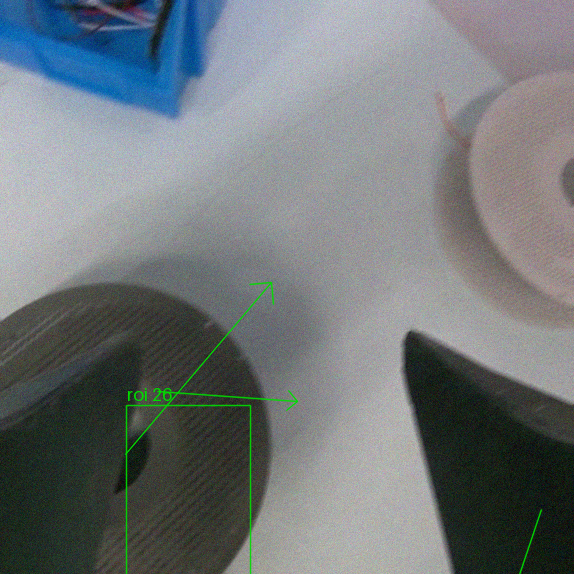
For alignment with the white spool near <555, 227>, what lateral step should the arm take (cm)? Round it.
Right: 21 cm
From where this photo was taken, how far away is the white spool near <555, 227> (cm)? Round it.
34 cm
